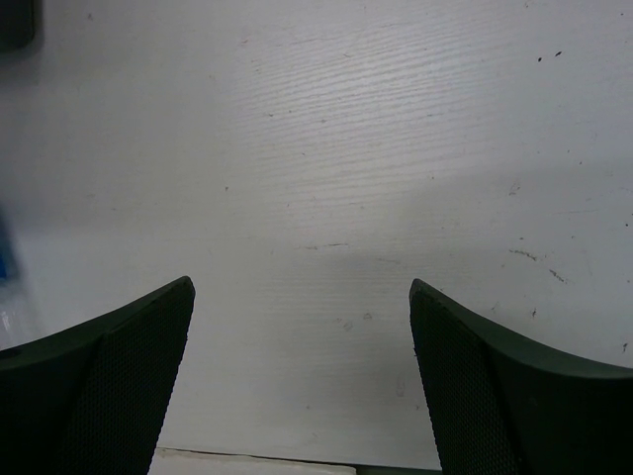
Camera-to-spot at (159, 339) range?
11.7 cm
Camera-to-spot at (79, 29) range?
29.3 cm
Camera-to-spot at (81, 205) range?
31.0 cm
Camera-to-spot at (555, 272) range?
22.6 cm
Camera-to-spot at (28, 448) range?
6.8 cm
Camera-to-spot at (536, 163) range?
22.2 cm
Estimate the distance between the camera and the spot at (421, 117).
23.6 cm
